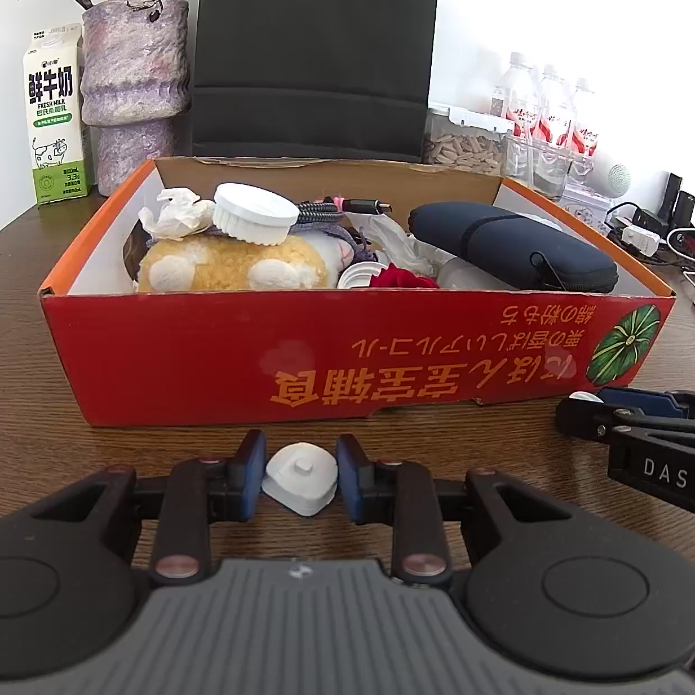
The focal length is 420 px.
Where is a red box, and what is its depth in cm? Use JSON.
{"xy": [284, 355], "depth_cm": 15.8}
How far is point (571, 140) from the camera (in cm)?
46.6
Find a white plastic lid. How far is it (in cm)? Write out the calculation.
Location: (300, 474)
Edges: (271, 457), (333, 495)
Apparent size = √((333 - 271)² + (495 - 457)²) = 73 px
Real size ≈ 2.7 cm
Distance = focal length · real size / apparent size = 420 · 2.7 / 73 = 15.5 cm
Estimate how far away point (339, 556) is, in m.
0.136
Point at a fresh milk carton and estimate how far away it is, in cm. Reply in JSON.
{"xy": [53, 60], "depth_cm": 34.8}
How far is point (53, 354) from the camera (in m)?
0.216
